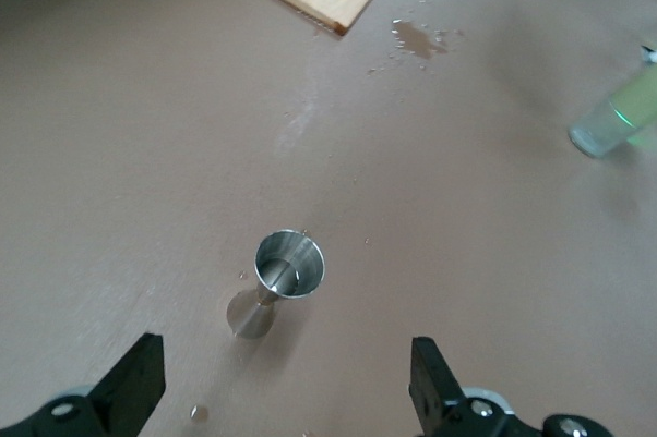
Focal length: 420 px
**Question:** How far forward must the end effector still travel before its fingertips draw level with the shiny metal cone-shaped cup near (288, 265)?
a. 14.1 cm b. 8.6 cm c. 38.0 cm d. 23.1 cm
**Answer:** a.

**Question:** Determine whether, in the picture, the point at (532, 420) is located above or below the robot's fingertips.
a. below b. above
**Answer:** a.

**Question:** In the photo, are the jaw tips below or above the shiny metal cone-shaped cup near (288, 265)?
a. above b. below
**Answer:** b.

